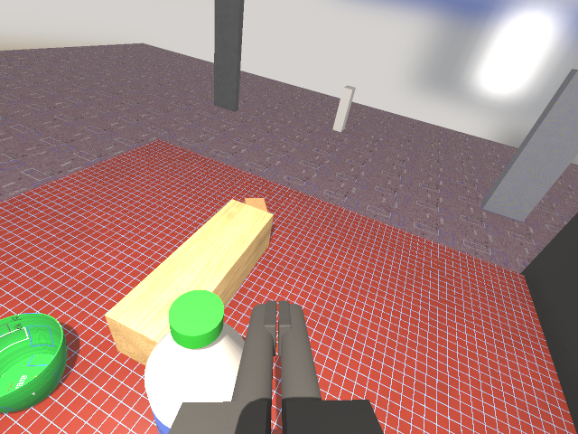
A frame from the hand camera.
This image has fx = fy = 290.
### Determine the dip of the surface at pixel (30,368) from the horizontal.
0°

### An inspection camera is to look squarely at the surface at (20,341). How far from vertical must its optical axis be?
74°

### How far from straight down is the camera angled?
54°

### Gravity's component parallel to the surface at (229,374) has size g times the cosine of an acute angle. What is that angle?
28°

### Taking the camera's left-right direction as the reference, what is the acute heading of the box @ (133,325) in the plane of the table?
69°

